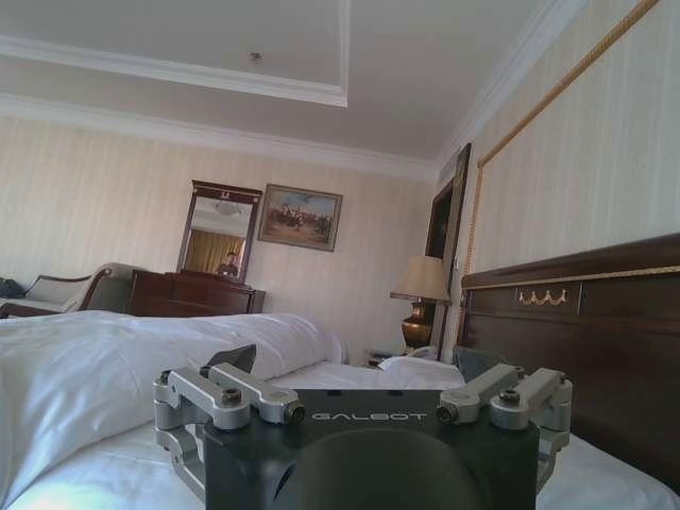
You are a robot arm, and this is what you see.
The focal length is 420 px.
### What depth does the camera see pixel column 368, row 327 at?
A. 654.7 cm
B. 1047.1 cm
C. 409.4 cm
C

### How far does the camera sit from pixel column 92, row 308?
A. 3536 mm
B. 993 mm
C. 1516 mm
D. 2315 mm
A

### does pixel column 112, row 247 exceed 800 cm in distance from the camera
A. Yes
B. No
B

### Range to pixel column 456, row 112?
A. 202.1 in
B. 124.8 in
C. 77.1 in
B

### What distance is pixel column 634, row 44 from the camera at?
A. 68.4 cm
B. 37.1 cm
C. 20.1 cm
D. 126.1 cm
D

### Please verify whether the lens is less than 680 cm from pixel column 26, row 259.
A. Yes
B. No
A

